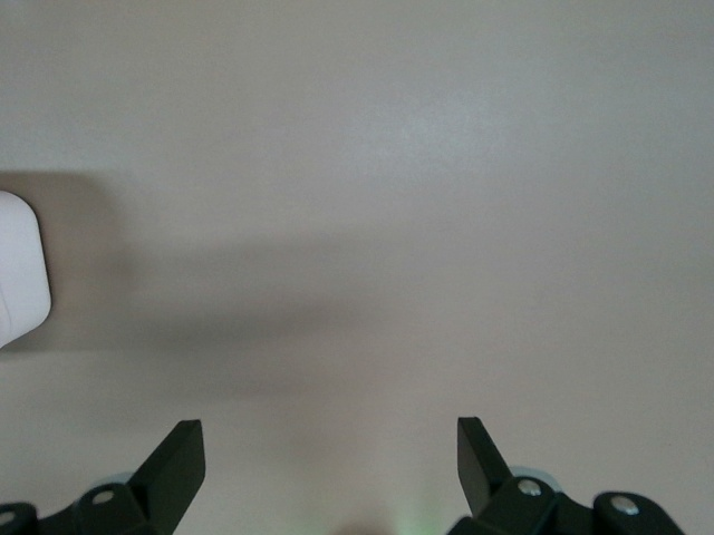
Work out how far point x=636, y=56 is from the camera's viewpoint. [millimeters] Around 534mm
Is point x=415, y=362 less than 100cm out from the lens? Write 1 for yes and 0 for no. 1
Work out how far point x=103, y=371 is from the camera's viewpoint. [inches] Around 25.0in
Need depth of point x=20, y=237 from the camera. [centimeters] Around 53.8cm
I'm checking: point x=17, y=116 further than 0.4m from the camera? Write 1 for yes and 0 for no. 1
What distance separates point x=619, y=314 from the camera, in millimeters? Around 606mm
